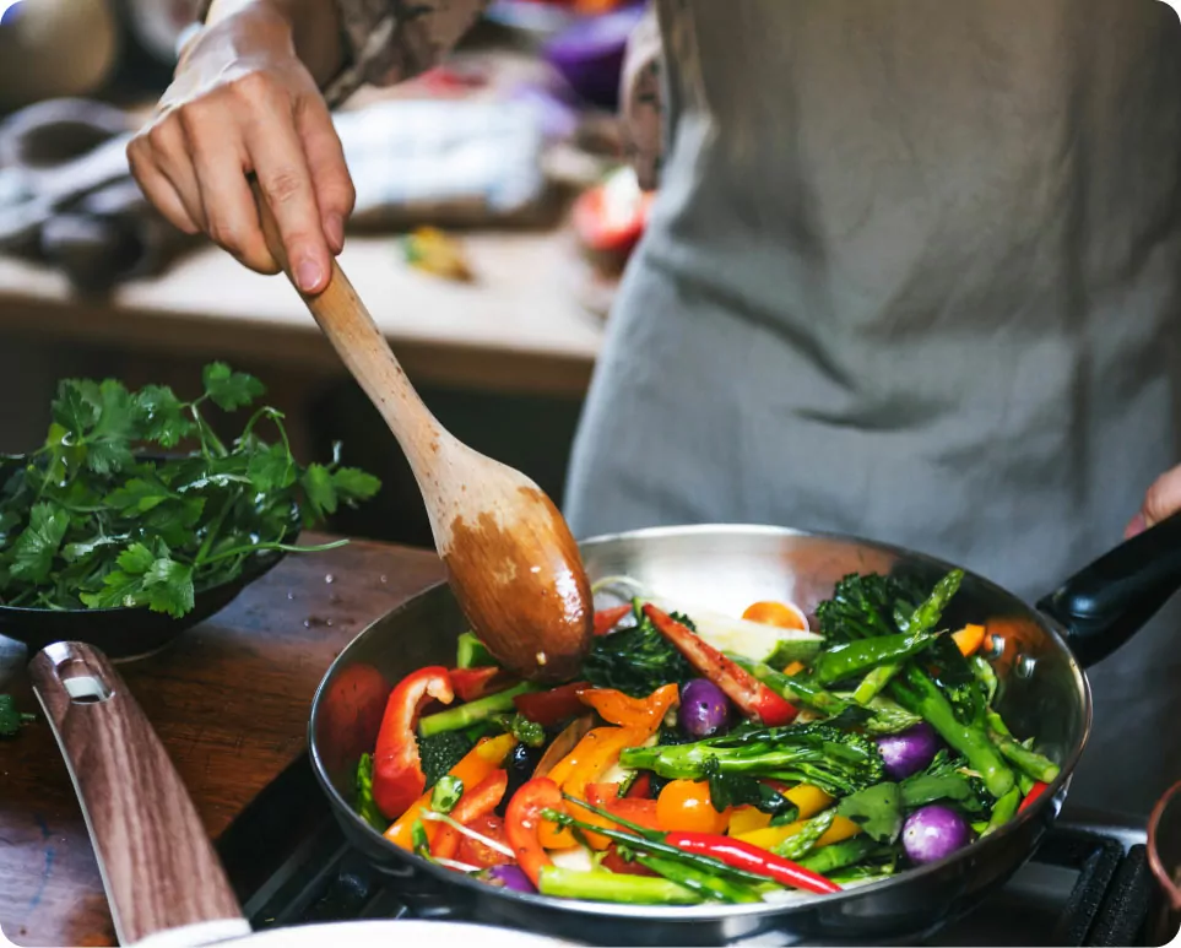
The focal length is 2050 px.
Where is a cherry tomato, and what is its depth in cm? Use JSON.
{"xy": [688, 808], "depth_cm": 69.8}
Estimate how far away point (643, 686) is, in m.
0.780
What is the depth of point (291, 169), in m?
0.801
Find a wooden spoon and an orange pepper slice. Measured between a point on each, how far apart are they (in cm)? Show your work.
Wooden spoon: at (469, 503), depth ≈ 76.6 cm
Orange pepper slice: at (585, 774), depth ≈ 72.7 cm
Gap in the image plane ≈ 10.5 cm
Depth gap = 76.6 - 72.7 = 3.9 cm
Distance = √(gap in the image plane² + depth gap²) = √(10.5² + 3.9²) = 11.2 cm
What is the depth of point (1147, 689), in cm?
94.8
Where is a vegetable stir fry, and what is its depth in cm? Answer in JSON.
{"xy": [710, 752], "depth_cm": 72.2}
